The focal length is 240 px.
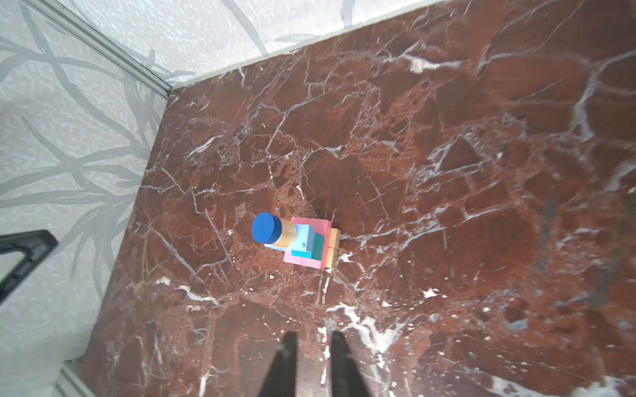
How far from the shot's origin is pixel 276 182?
0.419m

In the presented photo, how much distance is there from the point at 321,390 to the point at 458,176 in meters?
0.292

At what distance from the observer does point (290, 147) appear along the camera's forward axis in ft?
1.400

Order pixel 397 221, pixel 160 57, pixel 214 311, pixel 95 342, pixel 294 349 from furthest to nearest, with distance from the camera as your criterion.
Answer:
pixel 160 57 > pixel 95 342 > pixel 214 311 > pixel 397 221 > pixel 294 349

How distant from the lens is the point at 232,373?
1.151 ft

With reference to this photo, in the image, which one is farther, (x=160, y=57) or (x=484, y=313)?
(x=160, y=57)

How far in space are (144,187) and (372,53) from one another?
60.9 cm

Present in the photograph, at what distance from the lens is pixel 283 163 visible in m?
0.423

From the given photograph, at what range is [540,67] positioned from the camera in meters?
0.290

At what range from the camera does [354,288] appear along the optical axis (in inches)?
12.16

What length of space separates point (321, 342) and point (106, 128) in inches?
29.20

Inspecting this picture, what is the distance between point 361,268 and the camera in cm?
31.2

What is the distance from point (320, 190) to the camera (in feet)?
1.226

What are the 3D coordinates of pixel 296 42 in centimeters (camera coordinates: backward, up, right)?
(-51.6, 30.6, -4.6)

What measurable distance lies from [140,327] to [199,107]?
18.80 inches

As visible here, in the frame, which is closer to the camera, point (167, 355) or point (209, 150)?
point (167, 355)

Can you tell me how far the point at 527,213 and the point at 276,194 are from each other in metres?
0.327

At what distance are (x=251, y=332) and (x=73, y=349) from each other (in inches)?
22.96

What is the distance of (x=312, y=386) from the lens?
0.974 feet

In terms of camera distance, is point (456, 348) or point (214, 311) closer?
point (456, 348)

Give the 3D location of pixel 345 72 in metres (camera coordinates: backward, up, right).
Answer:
(-0.418, 0.201, 0.046)

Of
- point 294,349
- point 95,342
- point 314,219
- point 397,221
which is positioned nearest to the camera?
point 294,349

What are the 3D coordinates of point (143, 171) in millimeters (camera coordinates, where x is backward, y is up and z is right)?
(-708, 76, -522)
